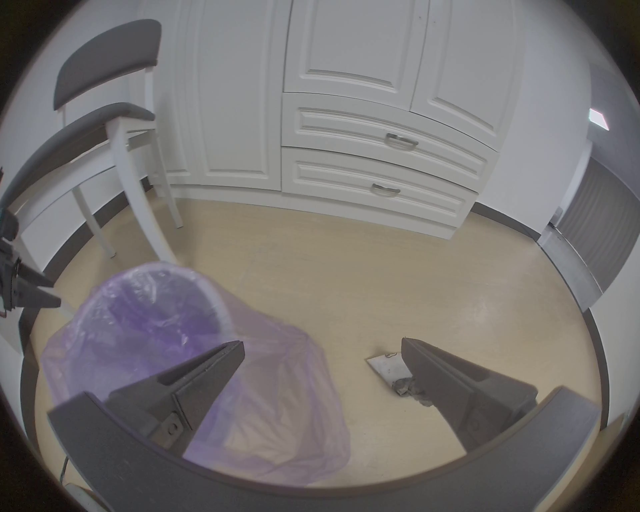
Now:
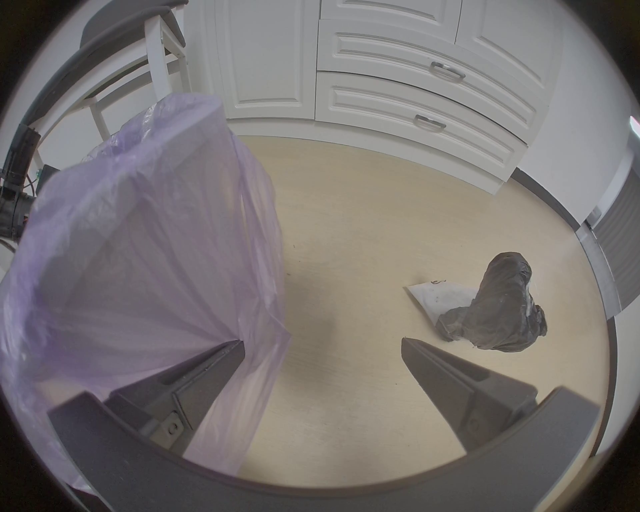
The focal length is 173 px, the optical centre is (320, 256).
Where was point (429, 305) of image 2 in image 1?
[384, 374]
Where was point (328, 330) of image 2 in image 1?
[308, 403]
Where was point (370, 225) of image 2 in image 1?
[334, 305]
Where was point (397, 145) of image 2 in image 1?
[357, 210]
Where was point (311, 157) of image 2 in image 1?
[279, 231]
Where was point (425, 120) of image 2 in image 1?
[381, 188]
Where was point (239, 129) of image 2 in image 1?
[210, 194]
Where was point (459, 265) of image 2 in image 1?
[412, 328]
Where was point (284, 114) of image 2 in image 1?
[252, 185]
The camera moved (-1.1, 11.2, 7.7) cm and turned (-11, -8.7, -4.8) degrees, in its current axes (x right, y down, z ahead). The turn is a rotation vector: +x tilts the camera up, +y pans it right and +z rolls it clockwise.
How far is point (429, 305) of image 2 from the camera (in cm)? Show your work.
In image 1: (384, 374)
Lens distortion: too large to triangulate
Depth by eye ≈ 23.0 cm
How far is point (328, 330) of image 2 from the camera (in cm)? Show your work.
In image 1: (308, 403)
Lens distortion: too large to triangulate
Depth by eye ≈ 23.4 cm
